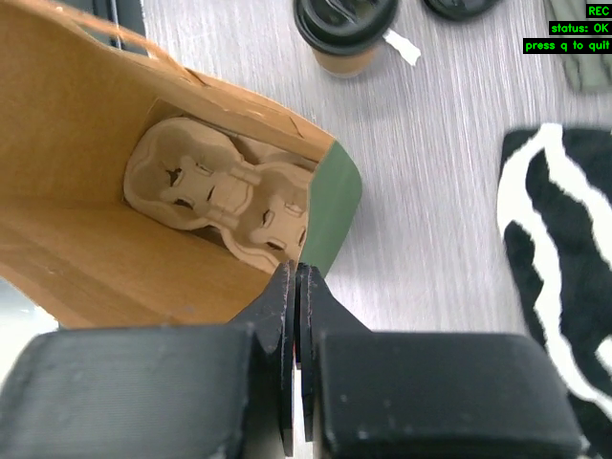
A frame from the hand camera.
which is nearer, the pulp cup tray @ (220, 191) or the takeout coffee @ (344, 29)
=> takeout coffee
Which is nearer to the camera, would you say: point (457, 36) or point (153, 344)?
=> point (153, 344)
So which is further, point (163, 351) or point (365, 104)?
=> point (365, 104)
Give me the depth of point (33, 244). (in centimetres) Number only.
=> 19.3
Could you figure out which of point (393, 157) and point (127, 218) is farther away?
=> point (393, 157)
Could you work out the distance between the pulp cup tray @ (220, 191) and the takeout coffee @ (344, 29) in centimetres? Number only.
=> 18.0
